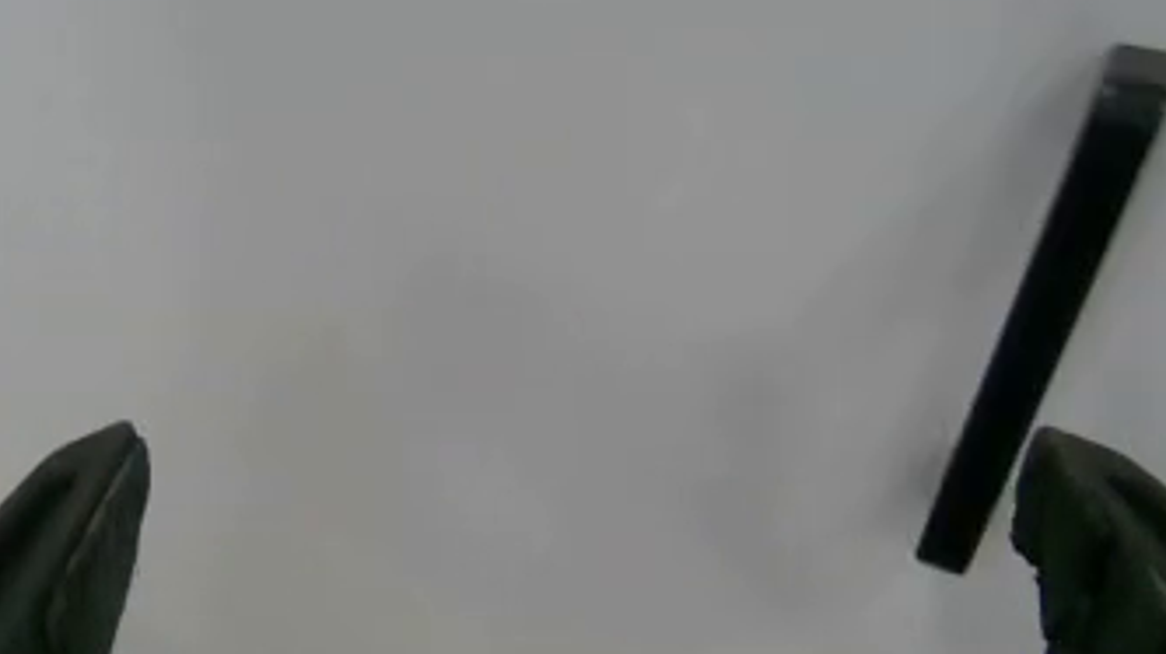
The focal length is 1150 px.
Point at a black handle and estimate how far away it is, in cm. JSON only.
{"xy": [1139, 71], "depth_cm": 18.4}
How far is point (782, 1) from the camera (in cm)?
21.4
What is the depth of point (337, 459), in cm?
34.1
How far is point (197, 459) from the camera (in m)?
0.374
